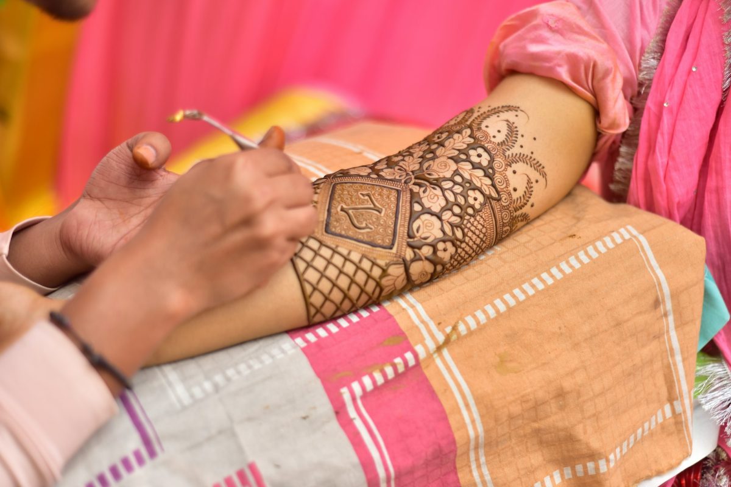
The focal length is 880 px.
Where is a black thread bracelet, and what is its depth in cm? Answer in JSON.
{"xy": [89, 350], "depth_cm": 47.3}
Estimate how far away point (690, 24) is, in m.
0.648
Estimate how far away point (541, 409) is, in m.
0.555
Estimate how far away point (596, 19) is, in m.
0.645
